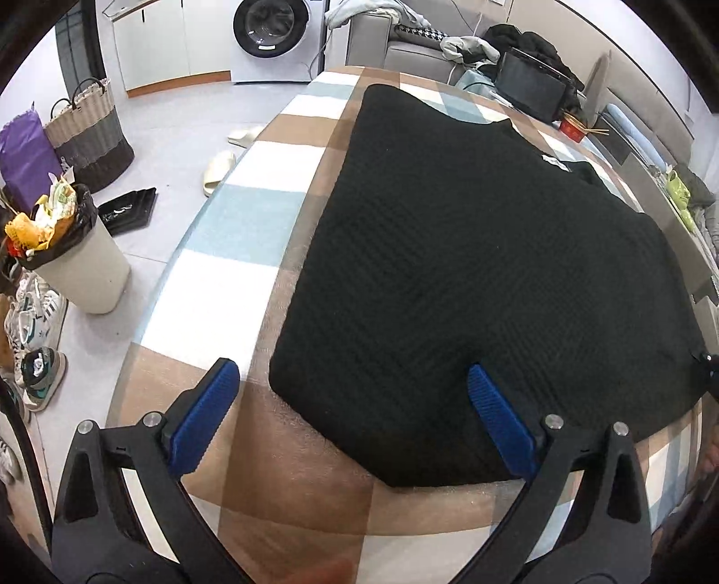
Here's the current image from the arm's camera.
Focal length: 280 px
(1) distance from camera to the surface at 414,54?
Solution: 103.5 cm
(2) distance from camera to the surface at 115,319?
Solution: 57.1 cm
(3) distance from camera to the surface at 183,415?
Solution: 6.7 cm
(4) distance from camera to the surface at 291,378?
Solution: 10.9 cm
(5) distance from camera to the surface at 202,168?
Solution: 92.2 cm
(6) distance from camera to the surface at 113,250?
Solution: 52.7 cm
